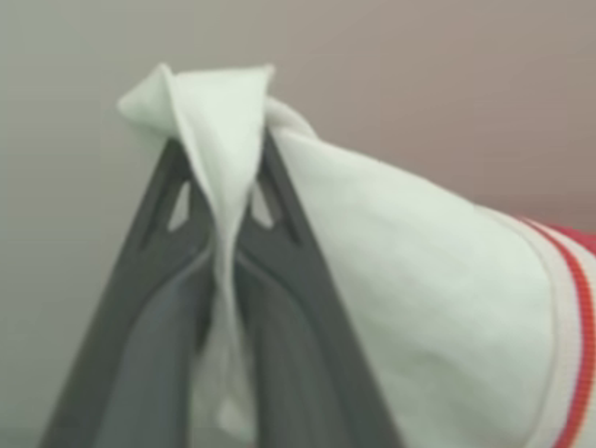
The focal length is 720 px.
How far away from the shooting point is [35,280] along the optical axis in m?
0.384

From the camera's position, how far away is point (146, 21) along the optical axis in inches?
11.24

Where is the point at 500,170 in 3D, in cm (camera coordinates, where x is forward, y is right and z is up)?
(36.1, 9.6, 2.7)

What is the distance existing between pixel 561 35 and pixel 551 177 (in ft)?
0.259

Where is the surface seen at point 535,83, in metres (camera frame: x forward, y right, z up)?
(0.329, 0.105, 0.063)

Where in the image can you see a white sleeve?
[413,288]

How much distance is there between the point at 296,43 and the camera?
301 millimetres

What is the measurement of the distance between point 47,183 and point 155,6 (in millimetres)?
111

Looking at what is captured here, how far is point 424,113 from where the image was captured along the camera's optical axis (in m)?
0.333

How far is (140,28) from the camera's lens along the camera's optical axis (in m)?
0.288

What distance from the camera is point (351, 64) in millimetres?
312

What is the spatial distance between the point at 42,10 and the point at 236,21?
82 millimetres

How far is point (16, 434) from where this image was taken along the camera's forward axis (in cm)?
47.2

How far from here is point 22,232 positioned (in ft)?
1.181
